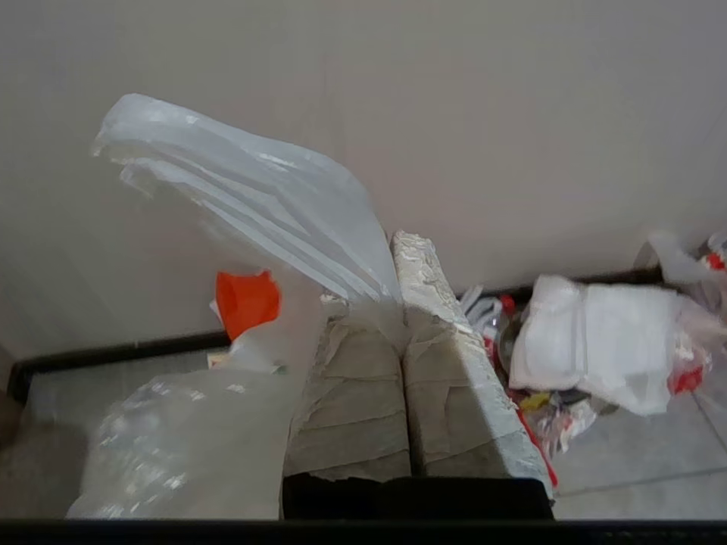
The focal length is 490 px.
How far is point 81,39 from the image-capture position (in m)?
0.48

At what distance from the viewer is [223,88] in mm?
543

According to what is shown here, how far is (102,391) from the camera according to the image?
89.3 centimetres

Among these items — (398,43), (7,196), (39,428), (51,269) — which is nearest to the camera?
(398,43)

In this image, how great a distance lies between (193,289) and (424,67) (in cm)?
50.8

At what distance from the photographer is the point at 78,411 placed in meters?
0.87

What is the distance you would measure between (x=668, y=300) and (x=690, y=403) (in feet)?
0.66

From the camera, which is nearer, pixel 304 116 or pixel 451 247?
pixel 304 116

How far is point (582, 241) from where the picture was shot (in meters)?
0.88

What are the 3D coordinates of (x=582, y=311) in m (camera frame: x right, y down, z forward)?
(0.353, 0.063, 0.805)

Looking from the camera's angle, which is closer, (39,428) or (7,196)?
(7,196)

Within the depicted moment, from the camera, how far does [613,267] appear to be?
964mm

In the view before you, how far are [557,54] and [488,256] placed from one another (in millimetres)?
370

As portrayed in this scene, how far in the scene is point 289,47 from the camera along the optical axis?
519mm

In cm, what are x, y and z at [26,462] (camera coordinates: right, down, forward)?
(-57.6, 32.6, 81.0)

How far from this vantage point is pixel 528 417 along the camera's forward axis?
0.81 m

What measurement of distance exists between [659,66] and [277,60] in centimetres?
46.4
